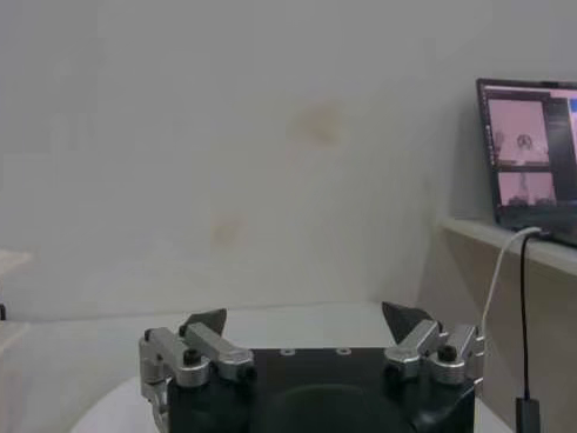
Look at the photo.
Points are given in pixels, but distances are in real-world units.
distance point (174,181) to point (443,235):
49.6 centimeters
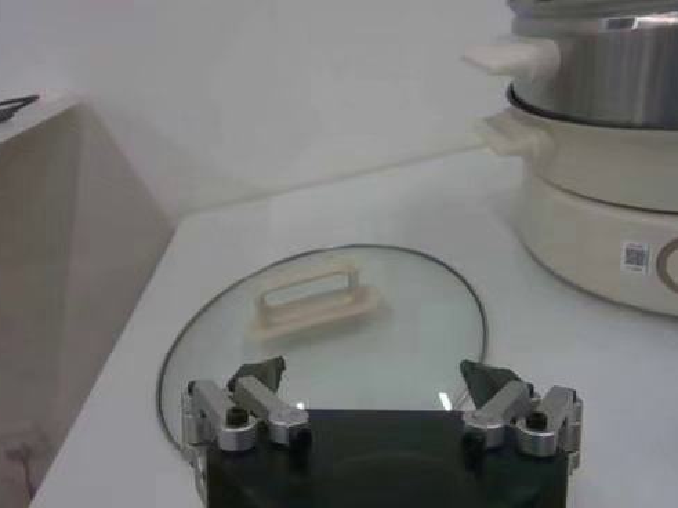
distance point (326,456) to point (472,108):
61.3 centimeters
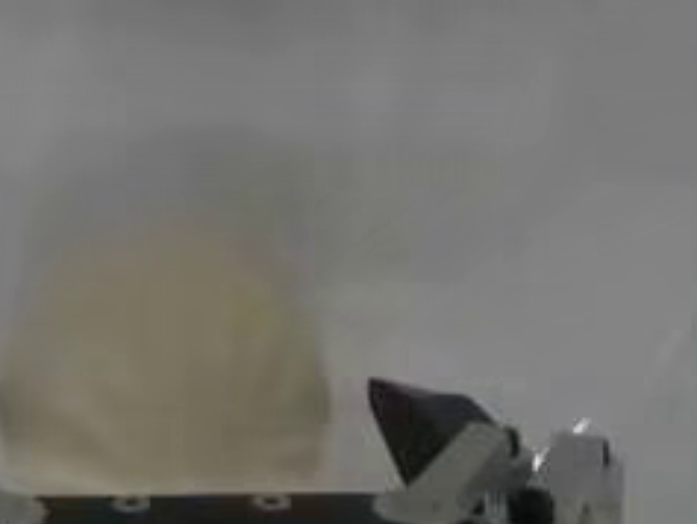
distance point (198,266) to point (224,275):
0.7 centimeters
